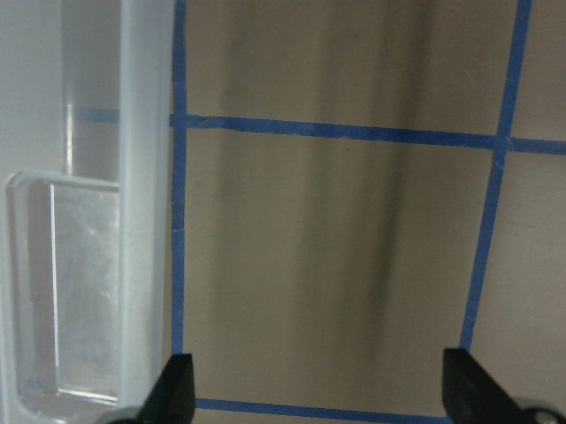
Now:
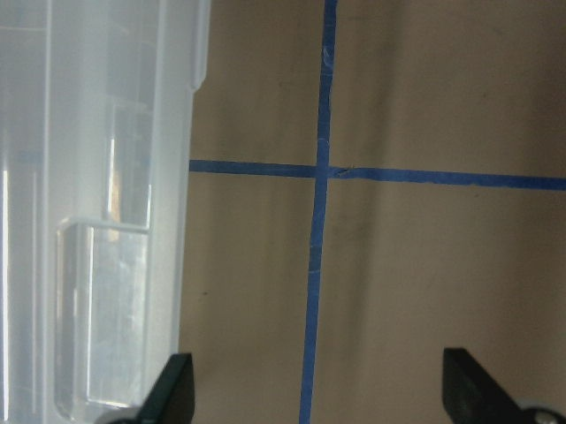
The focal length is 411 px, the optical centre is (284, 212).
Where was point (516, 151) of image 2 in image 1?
[390, 100]
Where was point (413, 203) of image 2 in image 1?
[280, 157]
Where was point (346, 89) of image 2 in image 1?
[201, 26]
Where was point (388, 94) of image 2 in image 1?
[249, 32]
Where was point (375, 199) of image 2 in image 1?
[239, 151]
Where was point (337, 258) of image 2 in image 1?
[201, 216]
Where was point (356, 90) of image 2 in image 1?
[213, 28]
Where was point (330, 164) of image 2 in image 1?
[188, 112]
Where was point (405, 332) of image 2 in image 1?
[276, 295]
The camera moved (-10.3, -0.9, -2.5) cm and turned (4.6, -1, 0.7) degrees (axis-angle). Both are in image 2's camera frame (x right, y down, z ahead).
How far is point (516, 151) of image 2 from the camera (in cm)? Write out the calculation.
In image 1: (390, 100)
Lens distortion: small
Corrected for the turn = (390, 100) rotated by (-4.6, 1, -0.7) degrees = (394, 133)
Shift in x = 394 - 516 = -122 px
Pixels from centre = 394 - 284 = 110 px
Depth = (focal length · move right - pixels from centre · move ahead) / shift = (411 · (-10.3) - 110 · (-2.5)) / (-122) = (-4233.3 - (-275)) / (-122) = -3958.3 / (-122) = 32.4 cm
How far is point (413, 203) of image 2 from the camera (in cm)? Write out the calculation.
In image 1: (280, 157)
Lens distortion: small
Corrected for the turn = (280, 157) rotated by (-4.6, 1, -0.7) degrees = (287, 190)
Shift in x = 287 - 413 = -126 px
Pixels from centre = 287 - 284 = 3 px
Depth = (focal length · move right - pixels from centre · move ahead) / shift = (411 · (-10.3) - 3 · (-2.5)) / (-126) = (-4233.3 - (-7.5)) / (-126) = -4225.8 / (-126) = 33.5 cm
